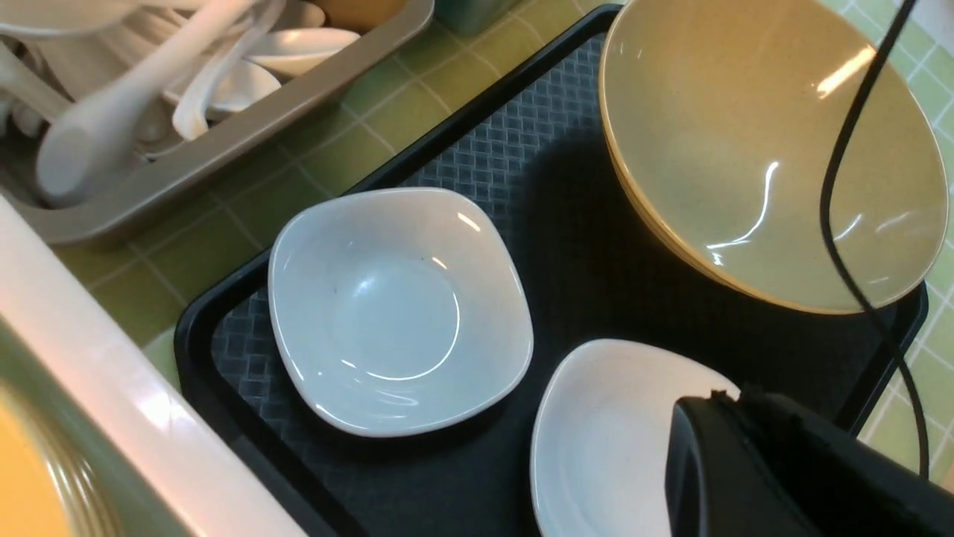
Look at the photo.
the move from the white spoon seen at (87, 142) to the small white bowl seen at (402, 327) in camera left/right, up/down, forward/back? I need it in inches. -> right by 5.3 / down by 3.4 / forward by 2.2
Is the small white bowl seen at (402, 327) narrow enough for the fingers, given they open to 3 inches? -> No
